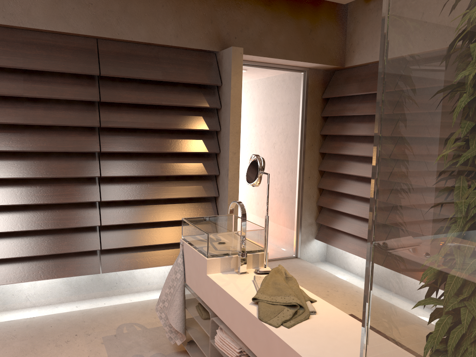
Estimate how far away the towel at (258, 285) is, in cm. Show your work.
Edge pixels: (252, 281), (314, 308)
True size ≈ 29.6 cm
Size in pixels = sqrt((314 - 252)^2 + (308 - 281)^2) = 68 px
Focal length ≈ 410 px
Depth = focal length * true size / size in pixels = 410 * 29.6 / 68 = 178.5 cm
